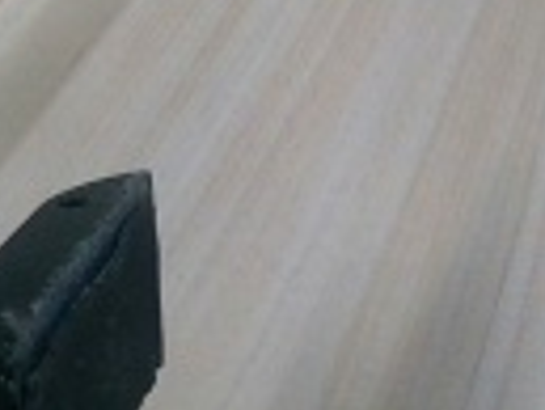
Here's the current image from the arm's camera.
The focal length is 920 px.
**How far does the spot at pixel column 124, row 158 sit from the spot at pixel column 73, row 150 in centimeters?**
0.9 cm

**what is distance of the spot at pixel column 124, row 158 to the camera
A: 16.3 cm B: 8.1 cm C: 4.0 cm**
A

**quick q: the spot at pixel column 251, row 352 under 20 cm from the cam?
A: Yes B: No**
A

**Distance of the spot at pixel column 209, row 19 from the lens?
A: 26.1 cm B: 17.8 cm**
B

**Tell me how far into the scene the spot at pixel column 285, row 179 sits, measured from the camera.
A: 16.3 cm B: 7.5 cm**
A

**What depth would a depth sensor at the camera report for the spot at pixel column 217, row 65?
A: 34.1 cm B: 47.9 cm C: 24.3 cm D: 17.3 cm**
D

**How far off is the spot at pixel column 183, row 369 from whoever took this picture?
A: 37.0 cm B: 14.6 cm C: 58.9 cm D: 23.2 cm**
B

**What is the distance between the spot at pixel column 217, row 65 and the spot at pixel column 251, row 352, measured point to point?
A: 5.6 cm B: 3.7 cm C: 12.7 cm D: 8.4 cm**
A

